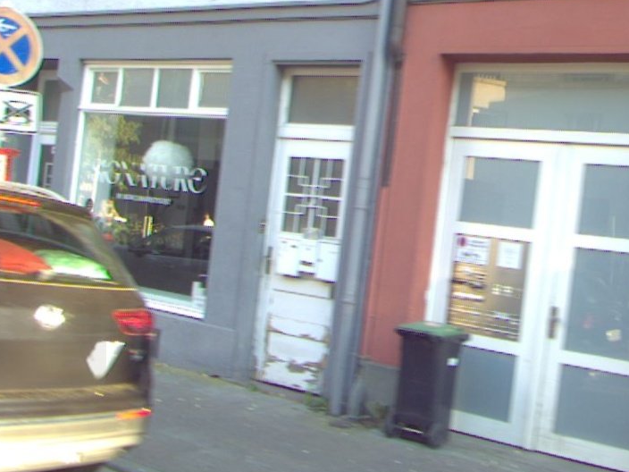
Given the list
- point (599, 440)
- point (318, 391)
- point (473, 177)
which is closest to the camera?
point (599, 440)

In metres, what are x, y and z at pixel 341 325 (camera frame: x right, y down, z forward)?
(0.26, 0.76, 7.81)

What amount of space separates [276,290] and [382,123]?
1989mm

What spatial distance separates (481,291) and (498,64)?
186 cm

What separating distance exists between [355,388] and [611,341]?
2.27 metres

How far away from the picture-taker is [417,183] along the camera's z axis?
7.48m

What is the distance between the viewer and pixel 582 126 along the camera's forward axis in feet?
22.5

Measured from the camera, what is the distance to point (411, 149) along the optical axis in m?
7.55

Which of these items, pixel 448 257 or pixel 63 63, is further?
pixel 63 63

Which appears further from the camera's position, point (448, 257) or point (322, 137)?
point (322, 137)

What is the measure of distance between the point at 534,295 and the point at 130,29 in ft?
17.7

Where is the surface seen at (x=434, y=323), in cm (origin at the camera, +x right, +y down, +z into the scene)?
(106, 74, 765)

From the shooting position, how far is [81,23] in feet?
34.2

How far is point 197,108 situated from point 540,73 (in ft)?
12.5

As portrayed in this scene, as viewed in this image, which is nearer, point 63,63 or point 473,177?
point 473,177

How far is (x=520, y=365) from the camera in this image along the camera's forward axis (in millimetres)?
7113

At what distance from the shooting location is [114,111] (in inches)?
401

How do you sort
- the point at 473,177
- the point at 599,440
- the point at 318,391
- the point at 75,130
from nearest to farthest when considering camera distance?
the point at 599,440, the point at 473,177, the point at 318,391, the point at 75,130

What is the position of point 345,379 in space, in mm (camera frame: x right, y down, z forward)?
(281, 1201, 7675)

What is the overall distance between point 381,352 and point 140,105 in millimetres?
4209

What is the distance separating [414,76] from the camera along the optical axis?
7572mm

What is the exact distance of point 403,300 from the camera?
7.49 meters

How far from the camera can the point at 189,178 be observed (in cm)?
967
